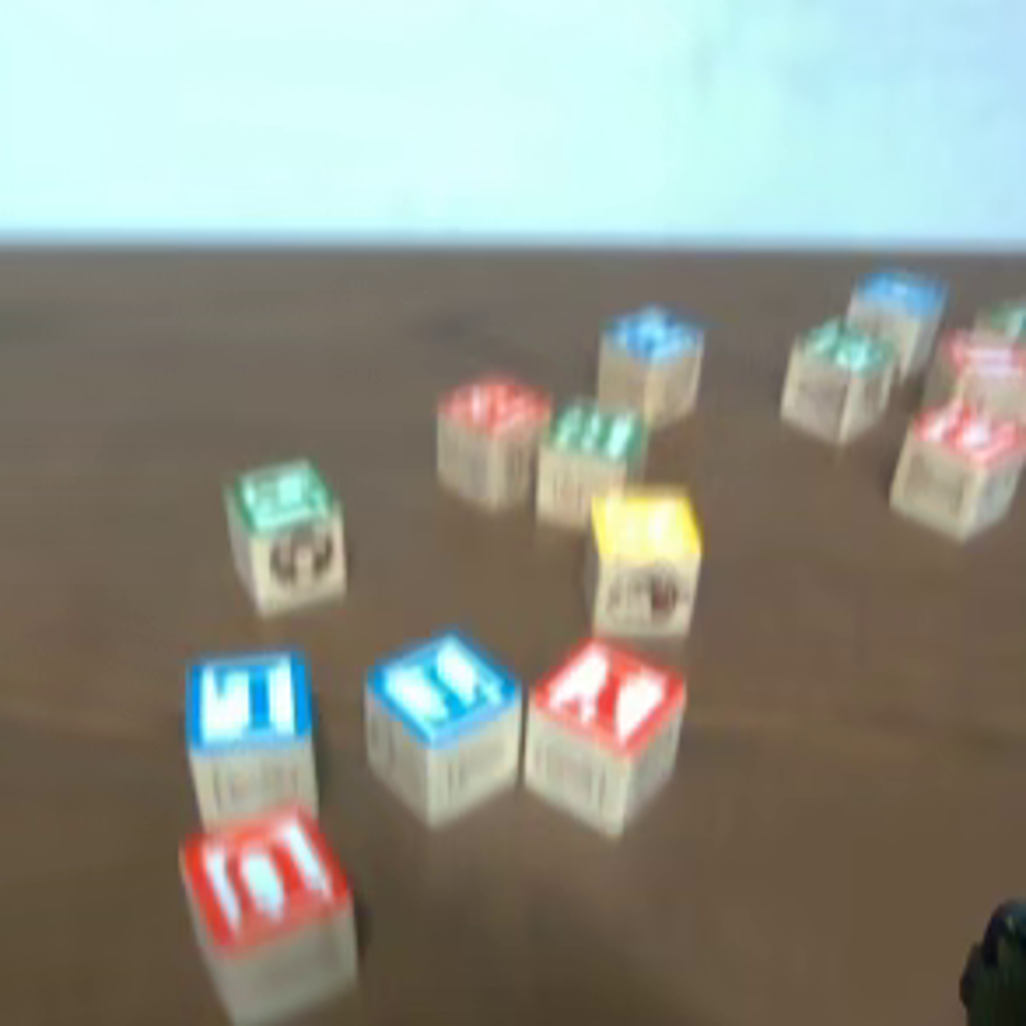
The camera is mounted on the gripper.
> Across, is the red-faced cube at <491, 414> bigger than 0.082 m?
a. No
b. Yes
a
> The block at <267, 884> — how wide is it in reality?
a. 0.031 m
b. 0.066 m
a
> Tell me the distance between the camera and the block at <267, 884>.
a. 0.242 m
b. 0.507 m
a
